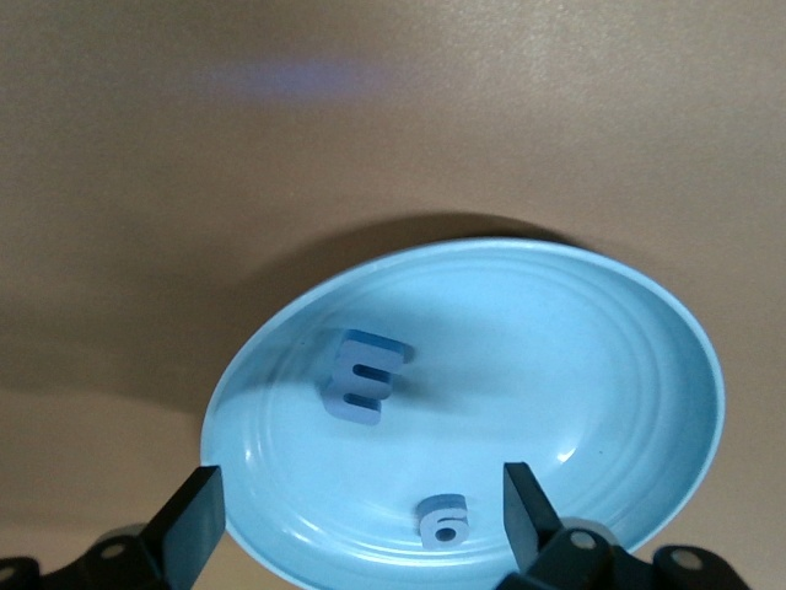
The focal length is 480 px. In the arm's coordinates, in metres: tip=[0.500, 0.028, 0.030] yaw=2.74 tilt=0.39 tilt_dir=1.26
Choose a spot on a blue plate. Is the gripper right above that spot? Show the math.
Blue plate: pixel (638, 368)
Going straight down, the gripper lands at: (364, 420)
Gap right in the image ≈ 0.109 m
Gap up in the image ≈ 0.016 m
Image right, in the arm's axes = (cos(yaw), sin(yaw)) = (cos(2.74), sin(2.74)) = (-0.920, 0.391)
Image up, in the arm's axes = (-sin(yaw), cos(yaw)) = (-0.391, -0.920)
Move = gap right × image right + gap up × image up = 0.109 × (-0.920, 0.391) + 0.016 × (-0.391, -0.920) = (-0.107, 0.028) m
Goal = tip + move = (0.500, 0.028) + (-0.107, 0.028) = (0.393, 0.056) m
Distance to move = √((-0.107)² + 0.028²) = 0.111 m
Lined up (within 0.02 m)? 0.111 ≥ 0.02, so no
